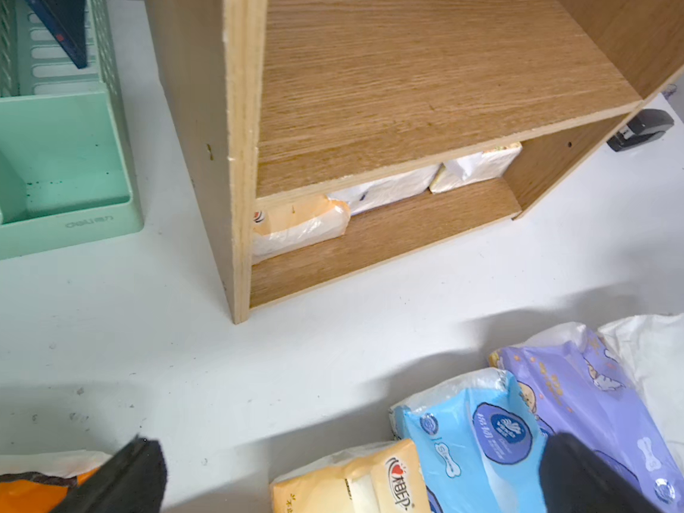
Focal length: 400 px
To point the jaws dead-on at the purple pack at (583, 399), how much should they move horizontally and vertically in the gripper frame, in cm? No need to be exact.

right 18 / down 17

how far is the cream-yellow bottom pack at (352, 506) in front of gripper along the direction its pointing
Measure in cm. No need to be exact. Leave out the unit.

8

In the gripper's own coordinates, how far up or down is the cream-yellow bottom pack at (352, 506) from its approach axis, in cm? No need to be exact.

down 16

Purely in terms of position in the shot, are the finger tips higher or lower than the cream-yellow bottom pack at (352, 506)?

higher

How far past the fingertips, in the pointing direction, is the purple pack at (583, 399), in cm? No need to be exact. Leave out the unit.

16

